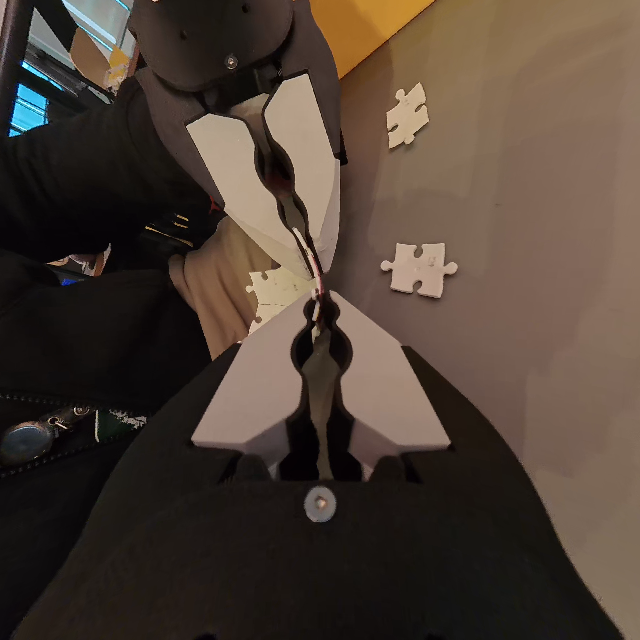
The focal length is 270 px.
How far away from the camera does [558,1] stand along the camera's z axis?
0.401 feet

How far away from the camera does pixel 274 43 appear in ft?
0.398

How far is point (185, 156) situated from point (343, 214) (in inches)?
3.98

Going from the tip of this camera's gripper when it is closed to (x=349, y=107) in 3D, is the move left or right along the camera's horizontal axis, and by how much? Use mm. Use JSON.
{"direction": "right", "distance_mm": 22}

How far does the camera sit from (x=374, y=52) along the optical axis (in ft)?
0.662

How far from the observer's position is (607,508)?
0.083m

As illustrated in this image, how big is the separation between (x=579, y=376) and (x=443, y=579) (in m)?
0.091

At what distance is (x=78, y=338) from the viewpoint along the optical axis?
8.57 inches

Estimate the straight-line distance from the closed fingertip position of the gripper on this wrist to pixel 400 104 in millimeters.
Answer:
133

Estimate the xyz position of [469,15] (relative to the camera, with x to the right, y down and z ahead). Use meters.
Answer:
(0.085, -0.173, 0.152)

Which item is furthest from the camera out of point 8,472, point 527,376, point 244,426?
point 8,472

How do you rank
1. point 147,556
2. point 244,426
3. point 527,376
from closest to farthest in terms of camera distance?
point 147,556 → point 244,426 → point 527,376

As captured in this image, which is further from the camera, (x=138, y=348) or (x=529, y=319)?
(x=138, y=348)

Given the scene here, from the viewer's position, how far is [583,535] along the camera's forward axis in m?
0.085

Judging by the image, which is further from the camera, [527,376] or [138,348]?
[138,348]

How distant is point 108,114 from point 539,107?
318 mm

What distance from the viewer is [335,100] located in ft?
0.419

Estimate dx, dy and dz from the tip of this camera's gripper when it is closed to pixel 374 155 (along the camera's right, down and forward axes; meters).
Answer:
(0.036, -0.096, 0.028)

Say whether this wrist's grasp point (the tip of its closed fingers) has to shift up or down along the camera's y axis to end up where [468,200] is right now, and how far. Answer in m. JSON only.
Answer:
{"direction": "up", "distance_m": 0.044}

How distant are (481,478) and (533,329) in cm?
7.4

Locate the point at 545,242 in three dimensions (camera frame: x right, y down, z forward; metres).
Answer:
(0.090, -0.031, 0.108)

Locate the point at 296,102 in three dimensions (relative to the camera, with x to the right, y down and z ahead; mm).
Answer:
(-11, -103, 128)

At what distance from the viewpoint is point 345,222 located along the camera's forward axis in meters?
0.187

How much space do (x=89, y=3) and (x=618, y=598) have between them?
5.729 metres

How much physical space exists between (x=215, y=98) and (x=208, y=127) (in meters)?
0.014

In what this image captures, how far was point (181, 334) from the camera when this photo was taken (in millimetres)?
284

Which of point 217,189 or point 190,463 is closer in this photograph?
point 190,463
